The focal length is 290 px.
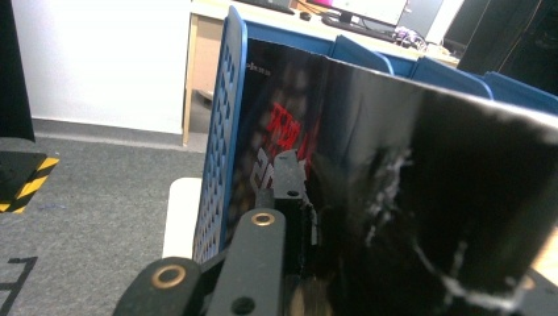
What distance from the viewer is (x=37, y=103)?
134.5 centimetres

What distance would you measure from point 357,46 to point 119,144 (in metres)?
1.577

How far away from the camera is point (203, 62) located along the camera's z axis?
144.8 cm

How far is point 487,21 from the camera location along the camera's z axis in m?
1.405

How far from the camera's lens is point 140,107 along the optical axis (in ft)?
4.822

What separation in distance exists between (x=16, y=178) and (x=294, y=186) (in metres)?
1.502

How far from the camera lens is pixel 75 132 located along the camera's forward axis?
1.448m

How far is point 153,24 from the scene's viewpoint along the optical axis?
4.171 feet

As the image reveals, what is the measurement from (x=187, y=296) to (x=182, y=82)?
1.532 meters

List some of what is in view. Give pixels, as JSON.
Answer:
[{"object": "dark shiny cover", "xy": [369, 171]}]

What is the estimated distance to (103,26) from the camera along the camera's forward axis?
123.2 cm

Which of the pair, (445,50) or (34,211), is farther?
(445,50)

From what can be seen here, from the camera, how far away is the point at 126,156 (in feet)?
4.684

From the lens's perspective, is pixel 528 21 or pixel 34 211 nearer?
pixel 34 211

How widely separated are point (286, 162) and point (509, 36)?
1.768m

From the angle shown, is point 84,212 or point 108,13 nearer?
point 84,212

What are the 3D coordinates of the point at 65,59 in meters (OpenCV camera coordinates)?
(-0.961, -0.441, 1.269)

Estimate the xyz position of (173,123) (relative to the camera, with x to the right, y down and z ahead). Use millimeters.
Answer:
(-584, -192, 1563)
